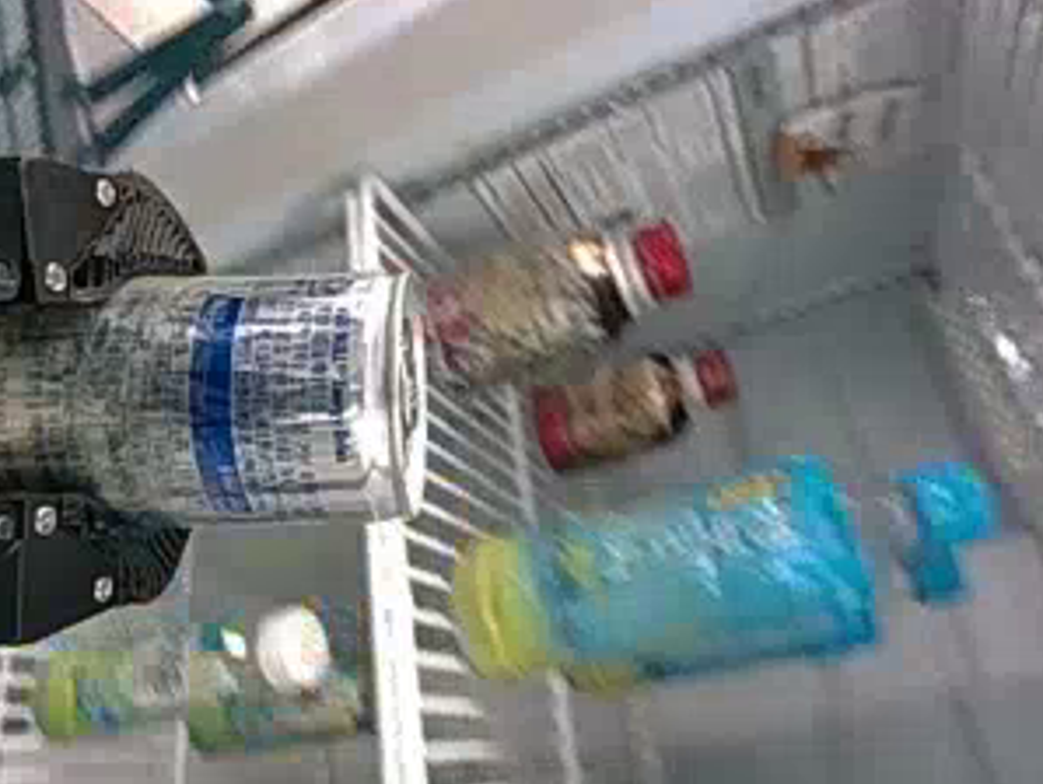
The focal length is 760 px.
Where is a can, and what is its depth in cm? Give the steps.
Location: (211, 400)
Edges: (115, 295), (115, 505)
Size in the image = 505 − 295 = 210 px
True size ≈ 4.2 cm
Distance from the camera = focal length × true size ÷ size in the image = 760 × 4.2 ÷ 210 = 15.2 cm
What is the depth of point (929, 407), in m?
0.535
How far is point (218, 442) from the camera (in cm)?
14.3
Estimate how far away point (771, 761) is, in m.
0.501
